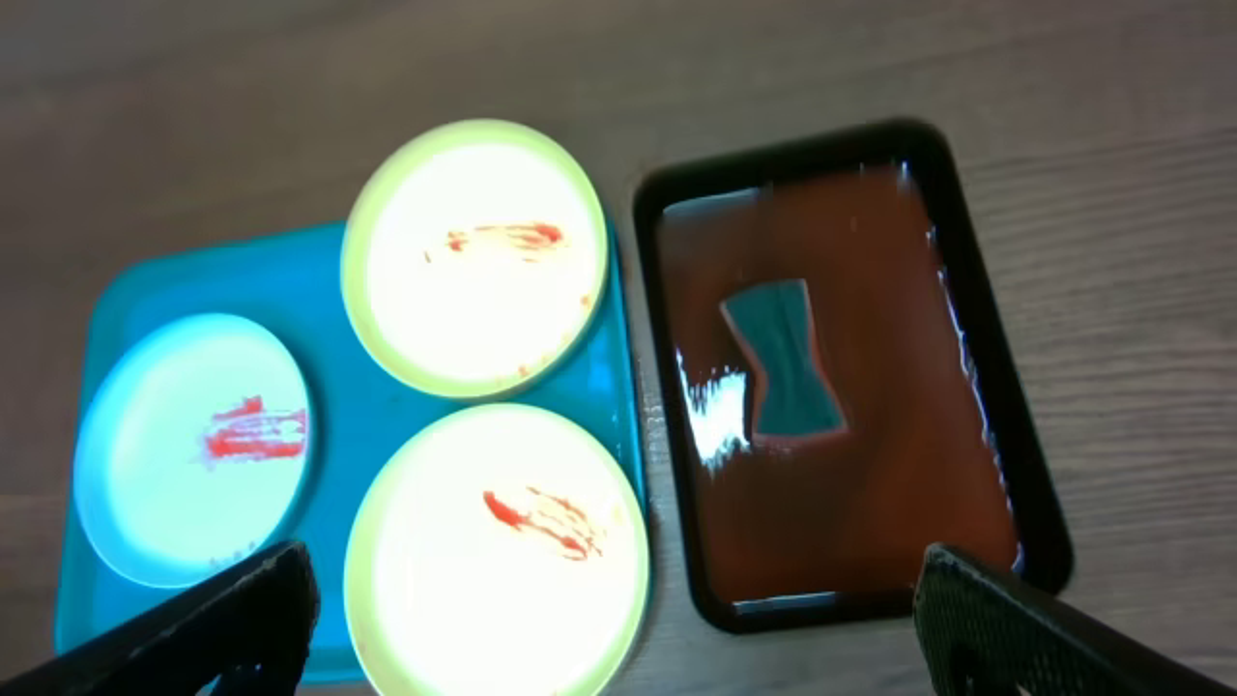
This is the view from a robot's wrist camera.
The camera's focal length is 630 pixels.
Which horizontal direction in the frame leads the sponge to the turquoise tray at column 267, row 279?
left

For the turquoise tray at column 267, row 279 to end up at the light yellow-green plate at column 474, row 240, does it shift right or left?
right

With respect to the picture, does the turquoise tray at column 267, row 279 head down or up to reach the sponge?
down

